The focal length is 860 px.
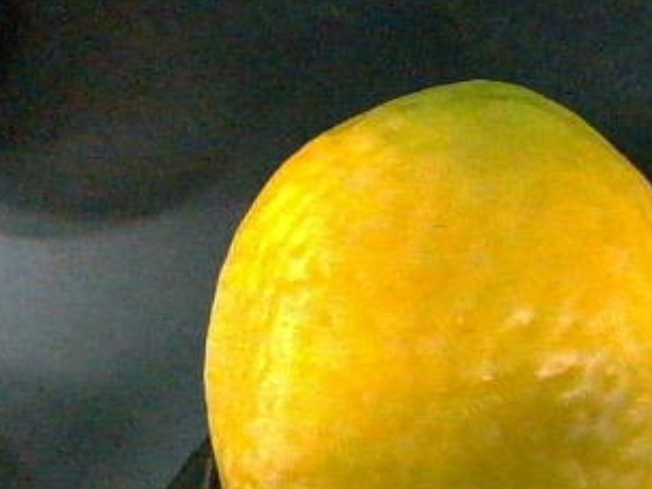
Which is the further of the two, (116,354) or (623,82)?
(116,354)

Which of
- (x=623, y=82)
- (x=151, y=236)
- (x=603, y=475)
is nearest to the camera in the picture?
(x=603, y=475)

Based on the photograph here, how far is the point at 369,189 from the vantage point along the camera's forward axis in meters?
0.08

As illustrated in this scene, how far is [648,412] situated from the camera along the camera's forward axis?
0.07m

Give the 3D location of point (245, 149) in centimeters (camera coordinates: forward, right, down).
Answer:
(15.2, -1.4, -1.7)

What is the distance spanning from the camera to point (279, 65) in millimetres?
149

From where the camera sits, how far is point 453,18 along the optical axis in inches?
5.44

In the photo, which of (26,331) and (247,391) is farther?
(26,331)

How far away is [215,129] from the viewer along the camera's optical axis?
0.15 m

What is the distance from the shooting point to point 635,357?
0.07 metres

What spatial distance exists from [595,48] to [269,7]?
56mm

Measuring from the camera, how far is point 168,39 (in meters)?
0.16

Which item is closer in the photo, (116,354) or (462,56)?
(462,56)

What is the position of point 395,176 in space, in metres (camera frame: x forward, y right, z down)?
(0.077, 0.006, -0.006)

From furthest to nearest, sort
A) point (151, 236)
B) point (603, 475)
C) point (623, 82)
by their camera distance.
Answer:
point (151, 236) → point (623, 82) → point (603, 475)

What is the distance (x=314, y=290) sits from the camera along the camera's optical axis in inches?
2.93

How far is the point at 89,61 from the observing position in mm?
162

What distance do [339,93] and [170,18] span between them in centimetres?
3.6

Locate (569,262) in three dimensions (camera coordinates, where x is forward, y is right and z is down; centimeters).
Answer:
(7.2, 2.1, 0.2)

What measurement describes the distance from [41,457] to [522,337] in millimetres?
128

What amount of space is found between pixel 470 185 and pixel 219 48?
0.09 metres

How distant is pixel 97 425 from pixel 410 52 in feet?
0.30
